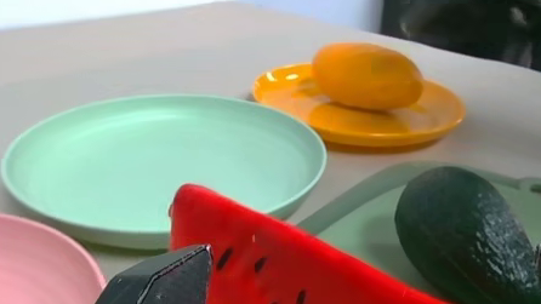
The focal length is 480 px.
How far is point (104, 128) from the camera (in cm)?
35.8
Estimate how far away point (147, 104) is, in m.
0.39
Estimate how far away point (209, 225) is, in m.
0.15
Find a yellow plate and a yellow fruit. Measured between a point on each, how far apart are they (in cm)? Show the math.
Yellow plate: at (288, 89), depth: about 46.8 cm
Yellow fruit: at (365, 76), depth: about 40.8 cm
Difference across the image: about 7.2 cm
Depth difference = 46.8 - 40.8 = 6.0 cm
Total distance = sqrt(difference across the image^2 + depth difference^2) = sqrt(7.2^2 + 6.0^2) = 9.4 cm
